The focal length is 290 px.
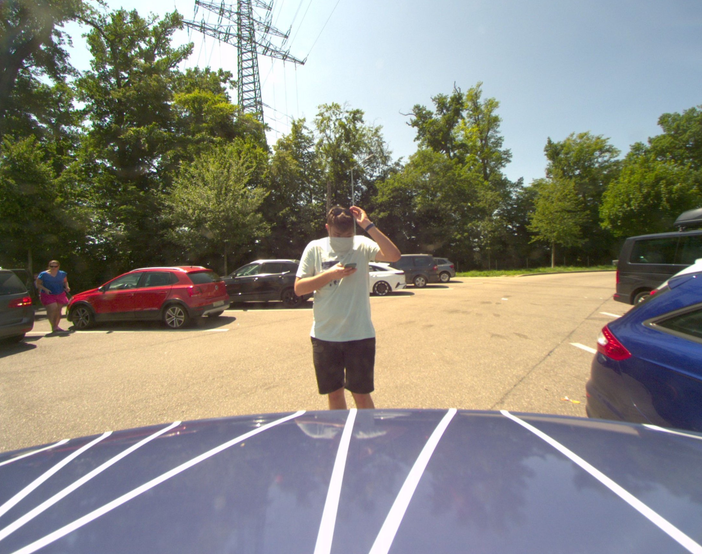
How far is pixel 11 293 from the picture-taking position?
5788 mm

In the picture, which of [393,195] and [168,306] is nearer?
[168,306]

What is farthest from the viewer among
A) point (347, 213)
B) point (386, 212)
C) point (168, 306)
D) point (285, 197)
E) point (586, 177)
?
point (586, 177)

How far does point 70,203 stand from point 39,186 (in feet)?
3.59

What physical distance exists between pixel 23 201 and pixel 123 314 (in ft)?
30.8

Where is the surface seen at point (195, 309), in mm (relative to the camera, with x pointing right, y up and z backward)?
(-3613, -748, -6971)

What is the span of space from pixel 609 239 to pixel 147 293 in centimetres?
4758

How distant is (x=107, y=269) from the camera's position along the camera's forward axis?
65.8 feet

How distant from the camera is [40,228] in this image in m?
12.0

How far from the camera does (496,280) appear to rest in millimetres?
18688

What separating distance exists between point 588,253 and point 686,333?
44194 millimetres

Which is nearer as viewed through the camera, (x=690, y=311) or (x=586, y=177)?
(x=690, y=311)

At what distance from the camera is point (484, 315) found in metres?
8.21

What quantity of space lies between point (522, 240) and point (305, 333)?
1476 inches

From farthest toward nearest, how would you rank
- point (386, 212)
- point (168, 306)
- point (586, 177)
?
point (586, 177)
point (386, 212)
point (168, 306)

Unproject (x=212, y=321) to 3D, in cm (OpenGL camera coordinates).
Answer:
(-387, -122, -836)

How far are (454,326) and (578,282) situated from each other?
1377 centimetres

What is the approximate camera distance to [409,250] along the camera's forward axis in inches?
1121

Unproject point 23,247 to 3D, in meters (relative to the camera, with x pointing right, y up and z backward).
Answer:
(-13.50, 1.25, -12.24)

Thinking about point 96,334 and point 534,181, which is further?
point 534,181

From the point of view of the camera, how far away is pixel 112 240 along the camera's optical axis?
1996cm

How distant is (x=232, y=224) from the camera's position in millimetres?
15422

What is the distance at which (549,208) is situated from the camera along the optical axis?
2520cm
